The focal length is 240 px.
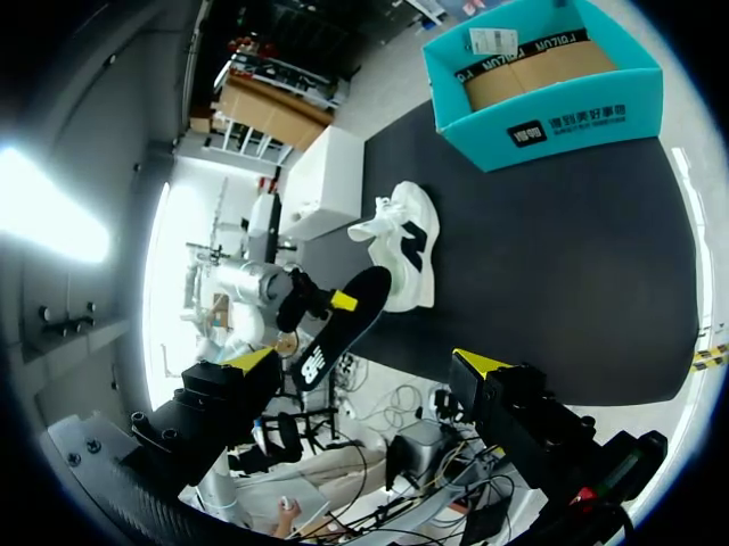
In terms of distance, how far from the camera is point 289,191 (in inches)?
37.51

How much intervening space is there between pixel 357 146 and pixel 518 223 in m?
0.596

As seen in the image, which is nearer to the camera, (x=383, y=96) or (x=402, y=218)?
(x=402, y=218)

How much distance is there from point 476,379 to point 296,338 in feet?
10.078

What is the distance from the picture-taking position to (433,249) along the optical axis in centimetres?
49.4

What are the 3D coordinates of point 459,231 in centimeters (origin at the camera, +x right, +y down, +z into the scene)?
(18.2, -7.2, 44.6)

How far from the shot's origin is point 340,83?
9.290 feet

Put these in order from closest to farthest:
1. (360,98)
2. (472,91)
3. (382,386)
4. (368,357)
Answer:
(472,91) < (368,357) < (382,386) < (360,98)

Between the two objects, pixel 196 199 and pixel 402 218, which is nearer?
pixel 402 218

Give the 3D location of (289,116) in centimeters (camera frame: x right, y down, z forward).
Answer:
(-111.5, -221.1, 288.4)

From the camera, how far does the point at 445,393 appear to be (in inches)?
41.16

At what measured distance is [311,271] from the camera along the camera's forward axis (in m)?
0.962

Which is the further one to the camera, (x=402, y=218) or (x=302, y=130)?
(x=302, y=130)

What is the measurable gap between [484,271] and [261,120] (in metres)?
3.872

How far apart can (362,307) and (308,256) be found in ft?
2.160

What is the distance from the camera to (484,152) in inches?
13.43

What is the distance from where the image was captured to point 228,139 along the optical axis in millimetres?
3931

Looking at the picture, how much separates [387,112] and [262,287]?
7.566 ft

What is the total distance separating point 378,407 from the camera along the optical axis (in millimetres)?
1594

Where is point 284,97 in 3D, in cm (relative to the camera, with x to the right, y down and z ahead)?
(-116.9, -243.3, 265.0)

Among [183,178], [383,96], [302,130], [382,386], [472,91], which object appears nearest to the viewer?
[472,91]

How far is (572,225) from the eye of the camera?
0.268 metres

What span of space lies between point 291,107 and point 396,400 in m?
3.772
